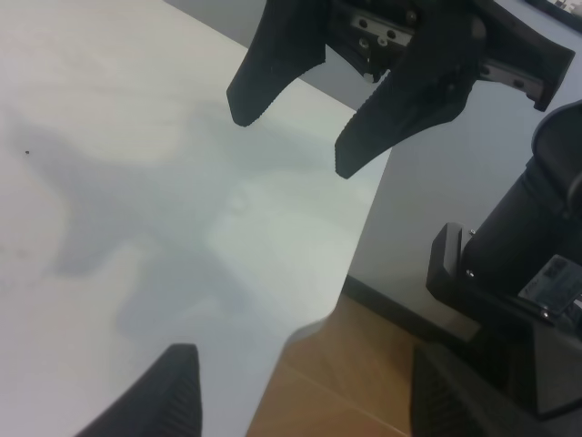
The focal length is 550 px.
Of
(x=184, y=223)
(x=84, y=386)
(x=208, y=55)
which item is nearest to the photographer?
(x=84, y=386)

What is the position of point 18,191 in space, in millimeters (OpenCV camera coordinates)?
(-186, -16, 382)

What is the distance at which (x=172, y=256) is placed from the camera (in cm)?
39.4

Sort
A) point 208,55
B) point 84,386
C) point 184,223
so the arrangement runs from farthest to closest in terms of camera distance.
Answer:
point 208,55, point 184,223, point 84,386

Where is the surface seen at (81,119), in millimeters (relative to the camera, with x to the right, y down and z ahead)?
(-172, -79, 460)

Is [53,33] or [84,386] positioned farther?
[53,33]

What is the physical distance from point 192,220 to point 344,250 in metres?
0.13

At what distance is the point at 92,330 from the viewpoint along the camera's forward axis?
33.1cm

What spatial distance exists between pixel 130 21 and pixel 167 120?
0.17 m

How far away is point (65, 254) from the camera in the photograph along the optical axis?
1.183 ft

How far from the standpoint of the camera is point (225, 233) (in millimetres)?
431

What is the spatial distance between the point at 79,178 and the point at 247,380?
0.19 m

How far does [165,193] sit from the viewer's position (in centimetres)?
43.7

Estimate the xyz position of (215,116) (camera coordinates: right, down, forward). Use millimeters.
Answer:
(-72, -97, 540)

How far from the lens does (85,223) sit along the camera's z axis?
0.39 metres

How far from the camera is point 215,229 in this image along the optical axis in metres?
0.43

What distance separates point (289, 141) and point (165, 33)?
0.20 meters

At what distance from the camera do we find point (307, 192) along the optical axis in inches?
20.13

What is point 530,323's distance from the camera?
0.40 meters

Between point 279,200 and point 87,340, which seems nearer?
point 87,340

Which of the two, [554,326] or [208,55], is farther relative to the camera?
[208,55]

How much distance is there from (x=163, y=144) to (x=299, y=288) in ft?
0.57

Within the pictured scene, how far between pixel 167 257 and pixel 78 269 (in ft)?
0.20
